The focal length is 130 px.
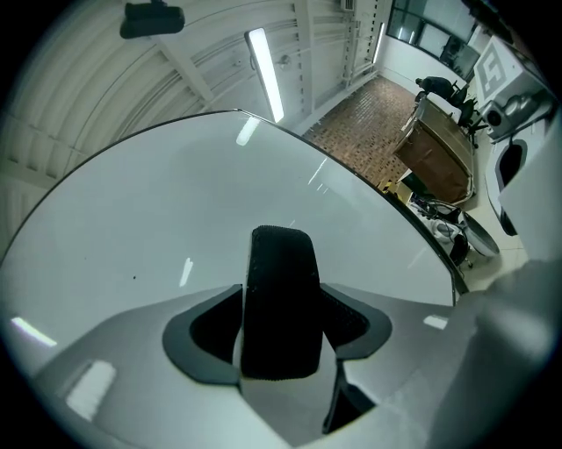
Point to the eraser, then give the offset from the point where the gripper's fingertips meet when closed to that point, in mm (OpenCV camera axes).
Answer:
(278, 289), offset (-10, 1, -11)

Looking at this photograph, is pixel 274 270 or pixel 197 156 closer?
pixel 274 270

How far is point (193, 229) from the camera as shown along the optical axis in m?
0.120

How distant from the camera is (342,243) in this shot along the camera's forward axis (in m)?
0.155

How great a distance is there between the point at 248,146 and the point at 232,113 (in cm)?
29.3

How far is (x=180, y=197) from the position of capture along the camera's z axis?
5.39 inches

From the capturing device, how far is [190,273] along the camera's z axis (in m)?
0.097

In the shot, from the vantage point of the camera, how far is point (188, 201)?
0.137 metres

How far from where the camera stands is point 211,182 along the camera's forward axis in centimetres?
16.1

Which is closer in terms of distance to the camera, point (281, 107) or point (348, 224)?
point (348, 224)

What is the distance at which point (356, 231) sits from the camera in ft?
0.570

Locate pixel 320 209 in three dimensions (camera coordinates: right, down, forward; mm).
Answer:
(55, -19, 181)

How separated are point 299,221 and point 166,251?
146mm

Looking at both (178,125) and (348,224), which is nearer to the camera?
(348,224)

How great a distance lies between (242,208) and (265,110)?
7.952ft

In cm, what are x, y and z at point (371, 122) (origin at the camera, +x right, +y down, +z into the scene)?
(193.0, -215.2, 208.4)

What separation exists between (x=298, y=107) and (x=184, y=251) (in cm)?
318.4

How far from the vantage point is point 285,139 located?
1.011ft
